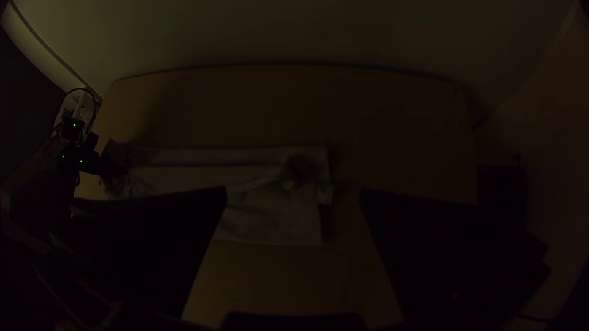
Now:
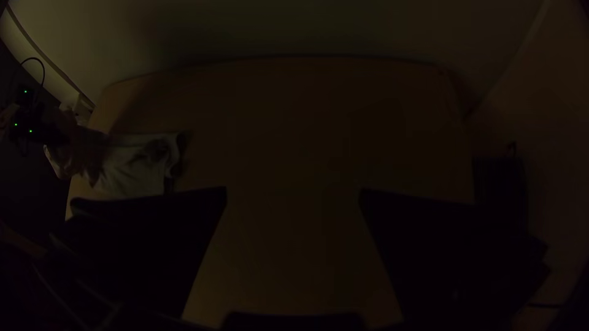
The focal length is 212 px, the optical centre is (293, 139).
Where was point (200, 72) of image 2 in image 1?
[214, 74]
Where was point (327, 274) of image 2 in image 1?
[336, 283]
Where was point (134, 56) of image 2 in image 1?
[144, 53]
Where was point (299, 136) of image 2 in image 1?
[315, 150]
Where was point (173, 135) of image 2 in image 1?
[186, 141]
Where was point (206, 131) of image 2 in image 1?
[220, 139]
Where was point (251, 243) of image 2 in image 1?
[265, 252]
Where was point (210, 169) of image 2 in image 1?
[225, 179]
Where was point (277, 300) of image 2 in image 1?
[287, 306]
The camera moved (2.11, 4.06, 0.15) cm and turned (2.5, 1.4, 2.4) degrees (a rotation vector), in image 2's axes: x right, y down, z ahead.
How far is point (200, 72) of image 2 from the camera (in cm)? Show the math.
Same point in image 1: (214, 74)
Lens distortion: too large to triangulate
Depth by eye ≈ 49.5 cm
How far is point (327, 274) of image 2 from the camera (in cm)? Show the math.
Same point in image 1: (336, 283)
Lens distortion: too large to triangulate
Depth by eye ≈ 27.3 cm
